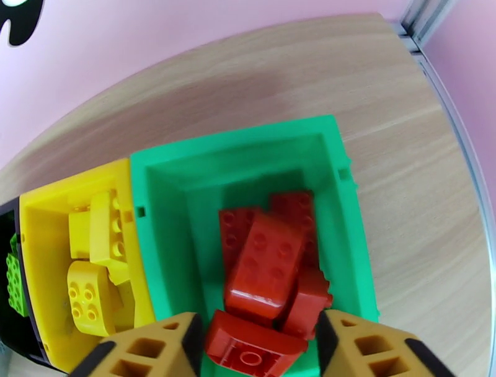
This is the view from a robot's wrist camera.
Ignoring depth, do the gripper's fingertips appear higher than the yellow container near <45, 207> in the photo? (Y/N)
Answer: N.
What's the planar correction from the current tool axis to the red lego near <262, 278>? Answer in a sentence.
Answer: Aligning the claw with the red lego near <262, 278> in the gripper's frame takes 0.1 inches to the right and 0.9 inches down.
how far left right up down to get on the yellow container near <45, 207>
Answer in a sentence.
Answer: It needs 6.7 inches to the left and 0.2 inches up.
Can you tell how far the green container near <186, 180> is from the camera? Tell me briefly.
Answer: Estimated at 7.1 inches.
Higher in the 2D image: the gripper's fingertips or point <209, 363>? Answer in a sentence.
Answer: The gripper's fingertips are higher in the 2D image.
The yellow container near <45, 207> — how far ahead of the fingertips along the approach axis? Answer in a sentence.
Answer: The yellow container near <45, 207> is 3.0 inches ahead.
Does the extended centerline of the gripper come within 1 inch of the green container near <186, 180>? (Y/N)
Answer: N.
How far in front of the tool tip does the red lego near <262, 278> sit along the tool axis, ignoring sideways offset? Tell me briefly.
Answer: About 1.9 inches along the axis.
